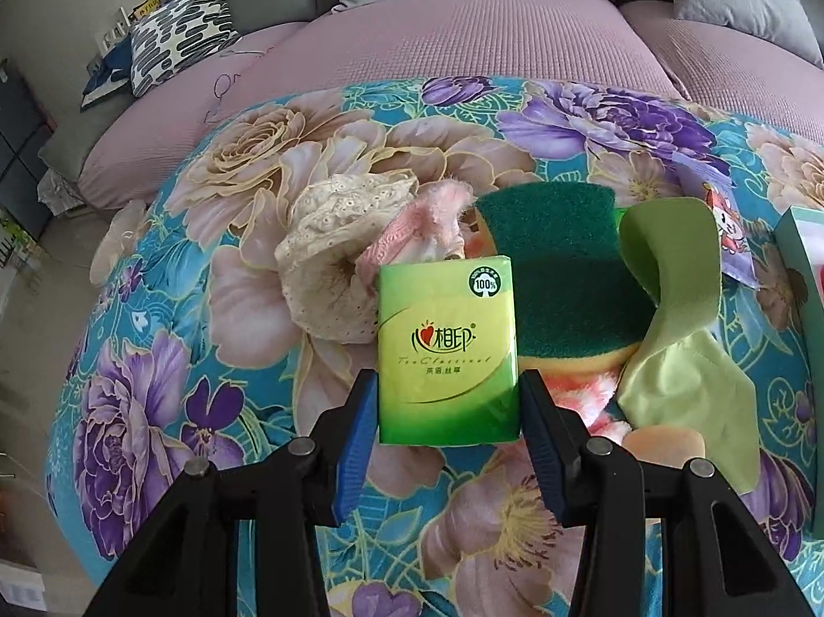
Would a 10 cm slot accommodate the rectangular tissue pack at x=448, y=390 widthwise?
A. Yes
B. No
A
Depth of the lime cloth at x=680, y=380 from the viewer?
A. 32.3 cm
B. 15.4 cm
B
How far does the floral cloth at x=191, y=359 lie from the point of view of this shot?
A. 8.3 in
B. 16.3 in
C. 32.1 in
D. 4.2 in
A
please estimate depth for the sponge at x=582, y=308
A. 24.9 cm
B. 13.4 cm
B
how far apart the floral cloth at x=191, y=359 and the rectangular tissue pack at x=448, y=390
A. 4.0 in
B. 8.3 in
B
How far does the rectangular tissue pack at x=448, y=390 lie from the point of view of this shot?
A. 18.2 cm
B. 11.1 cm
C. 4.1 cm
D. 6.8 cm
B
